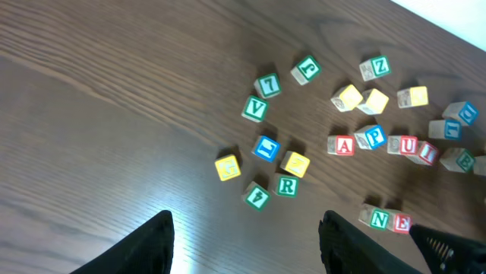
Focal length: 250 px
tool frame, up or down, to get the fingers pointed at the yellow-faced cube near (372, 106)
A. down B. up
A. down

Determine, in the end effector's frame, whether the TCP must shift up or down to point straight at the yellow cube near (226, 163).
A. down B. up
A. down

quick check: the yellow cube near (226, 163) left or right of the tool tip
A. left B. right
A. left

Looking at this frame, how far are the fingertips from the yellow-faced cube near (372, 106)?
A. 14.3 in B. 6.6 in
A. 14.3 in

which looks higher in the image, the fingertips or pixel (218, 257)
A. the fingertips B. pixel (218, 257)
A. the fingertips

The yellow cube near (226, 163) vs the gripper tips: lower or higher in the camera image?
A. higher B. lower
A. higher

